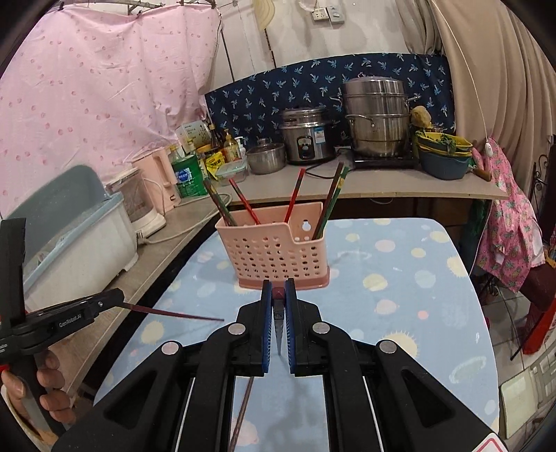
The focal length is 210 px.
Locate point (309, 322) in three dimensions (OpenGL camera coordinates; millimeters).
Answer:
(12, -36, -81)

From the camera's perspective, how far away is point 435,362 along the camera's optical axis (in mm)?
202

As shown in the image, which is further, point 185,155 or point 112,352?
point 185,155

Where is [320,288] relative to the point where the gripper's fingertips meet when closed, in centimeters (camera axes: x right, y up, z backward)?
(7.5, -6.5, -25.8)

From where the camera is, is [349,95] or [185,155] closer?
[349,95]

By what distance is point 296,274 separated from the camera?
38.3 cm

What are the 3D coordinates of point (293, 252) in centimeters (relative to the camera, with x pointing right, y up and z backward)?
(2.3, -3.1, -35.7)

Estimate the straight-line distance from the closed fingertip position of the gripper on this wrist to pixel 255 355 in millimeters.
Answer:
66

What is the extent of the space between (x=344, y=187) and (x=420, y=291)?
0.437 m

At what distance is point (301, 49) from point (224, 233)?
1196 millimetres

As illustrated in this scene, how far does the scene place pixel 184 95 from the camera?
921 millimetres

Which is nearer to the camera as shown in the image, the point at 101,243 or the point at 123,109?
the point at 101,243

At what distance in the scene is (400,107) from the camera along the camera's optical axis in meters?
0.607

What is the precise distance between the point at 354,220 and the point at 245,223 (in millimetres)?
302

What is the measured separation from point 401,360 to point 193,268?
1.779 ft

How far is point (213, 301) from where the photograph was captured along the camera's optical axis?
1.363 feet

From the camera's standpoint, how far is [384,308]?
31.1cm

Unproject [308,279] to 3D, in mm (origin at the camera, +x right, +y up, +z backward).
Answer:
(53, -83, -386)

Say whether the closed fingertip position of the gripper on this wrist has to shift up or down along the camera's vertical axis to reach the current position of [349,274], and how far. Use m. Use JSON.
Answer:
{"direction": "down", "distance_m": 0.043}

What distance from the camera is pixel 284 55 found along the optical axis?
93.5 cm

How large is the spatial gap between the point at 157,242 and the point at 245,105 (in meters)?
0.961

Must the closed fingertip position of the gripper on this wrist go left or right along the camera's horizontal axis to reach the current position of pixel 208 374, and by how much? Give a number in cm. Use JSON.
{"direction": "left", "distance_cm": 2.2}

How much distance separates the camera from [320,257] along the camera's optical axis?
1.175 feet

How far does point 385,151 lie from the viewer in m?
0.717

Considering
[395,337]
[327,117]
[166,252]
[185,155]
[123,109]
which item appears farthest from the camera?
[185,155]

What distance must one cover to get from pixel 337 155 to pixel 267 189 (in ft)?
1.522

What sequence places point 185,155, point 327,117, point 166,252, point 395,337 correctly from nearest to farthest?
point 395,337 < point 166,252 < point 327,117 < point 185,155
